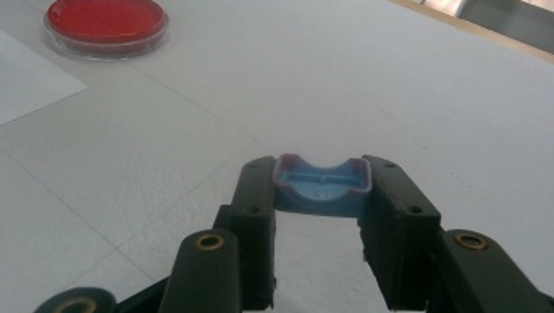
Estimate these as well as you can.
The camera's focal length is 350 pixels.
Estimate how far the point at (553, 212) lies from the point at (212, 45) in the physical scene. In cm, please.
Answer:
It comes to 24.9 centimeters.
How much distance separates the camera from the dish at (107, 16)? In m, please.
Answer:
Estimated at 0.253 meters.
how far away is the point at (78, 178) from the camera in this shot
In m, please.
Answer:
Approximately 0.166 meters.
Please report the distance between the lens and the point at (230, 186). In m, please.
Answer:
Close to 0.175 meters.
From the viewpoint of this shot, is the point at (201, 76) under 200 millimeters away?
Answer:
No
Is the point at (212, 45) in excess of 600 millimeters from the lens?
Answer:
No
